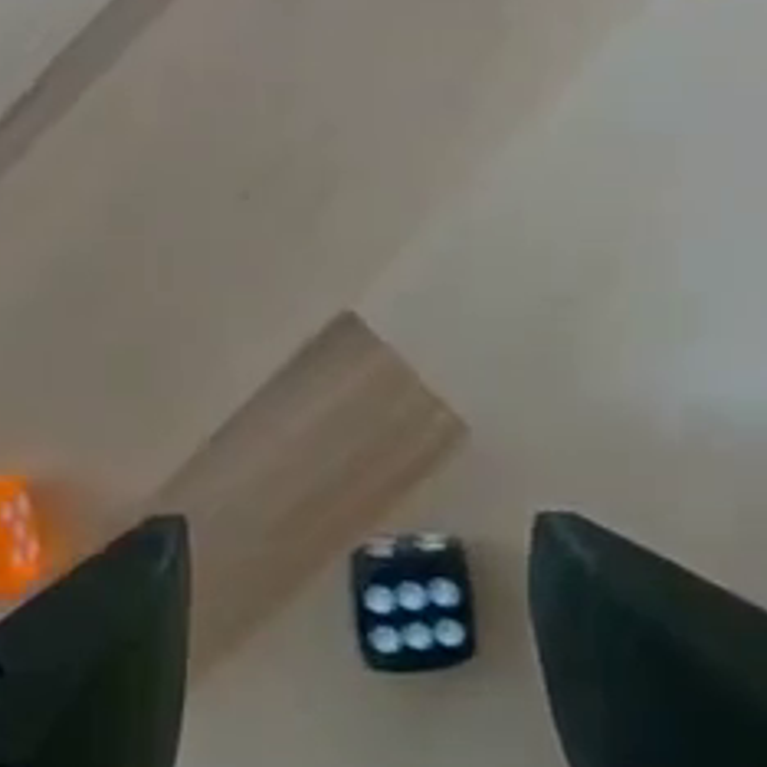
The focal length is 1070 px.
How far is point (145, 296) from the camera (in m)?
0.14
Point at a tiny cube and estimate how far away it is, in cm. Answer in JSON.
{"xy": [411, 588], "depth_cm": 12.1}
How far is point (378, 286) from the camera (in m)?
0.13
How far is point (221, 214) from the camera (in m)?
0.14
